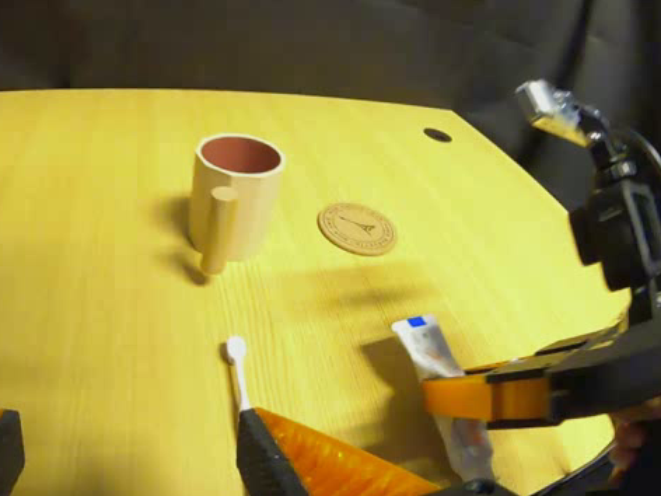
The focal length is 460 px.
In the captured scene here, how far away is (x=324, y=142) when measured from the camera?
657 mm

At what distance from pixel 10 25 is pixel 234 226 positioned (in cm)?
50.2

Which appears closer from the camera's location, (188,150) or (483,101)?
(188,150)

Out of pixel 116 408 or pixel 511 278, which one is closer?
pixel 116 408

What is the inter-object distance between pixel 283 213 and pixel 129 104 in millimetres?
350

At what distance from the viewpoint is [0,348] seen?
25.7 centimetres

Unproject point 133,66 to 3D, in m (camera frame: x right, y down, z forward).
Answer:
(-0.287, -0.327, 0.599)

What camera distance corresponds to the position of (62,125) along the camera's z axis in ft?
1.699

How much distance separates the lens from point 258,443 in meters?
0.128

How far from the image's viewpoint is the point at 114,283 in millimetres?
344

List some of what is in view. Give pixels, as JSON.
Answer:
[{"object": "toothbrush", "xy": [241, 405]}]

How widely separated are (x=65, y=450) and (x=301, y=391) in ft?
0.573

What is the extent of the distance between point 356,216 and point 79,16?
503 millimetres

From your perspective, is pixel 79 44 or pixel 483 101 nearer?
pixel 79 44

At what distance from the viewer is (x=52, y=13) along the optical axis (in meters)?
0.470

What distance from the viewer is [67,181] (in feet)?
1.407

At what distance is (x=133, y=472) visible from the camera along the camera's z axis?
234mm

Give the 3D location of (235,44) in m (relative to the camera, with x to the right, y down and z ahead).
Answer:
(-0.124, -0.363, 0.633)
